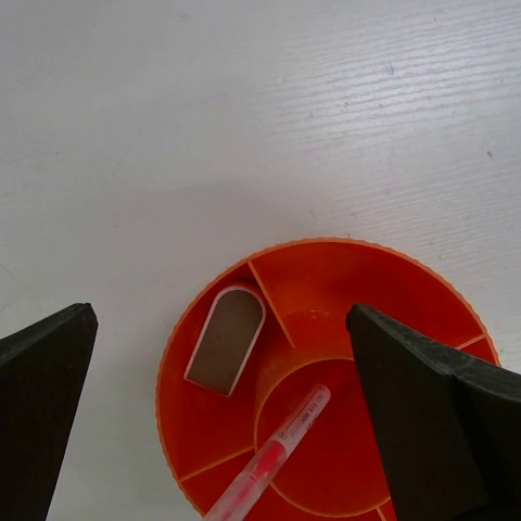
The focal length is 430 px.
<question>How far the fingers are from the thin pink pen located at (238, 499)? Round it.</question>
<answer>Estimated at 6 centimetres.</answer>
